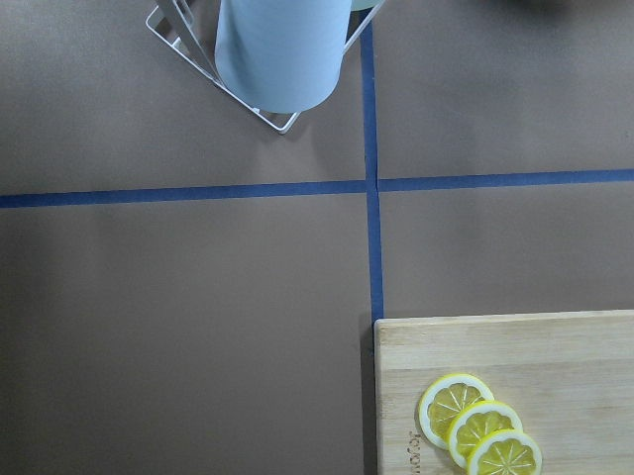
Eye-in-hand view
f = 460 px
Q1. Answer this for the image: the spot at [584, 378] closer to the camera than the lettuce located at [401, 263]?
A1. lettuce not visible

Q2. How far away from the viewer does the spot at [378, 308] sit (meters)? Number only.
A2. 0.36

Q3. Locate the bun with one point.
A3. not visible

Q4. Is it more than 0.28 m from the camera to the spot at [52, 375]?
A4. yes

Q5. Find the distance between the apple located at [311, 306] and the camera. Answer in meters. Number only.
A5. not found

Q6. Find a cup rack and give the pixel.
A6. [201, 53]

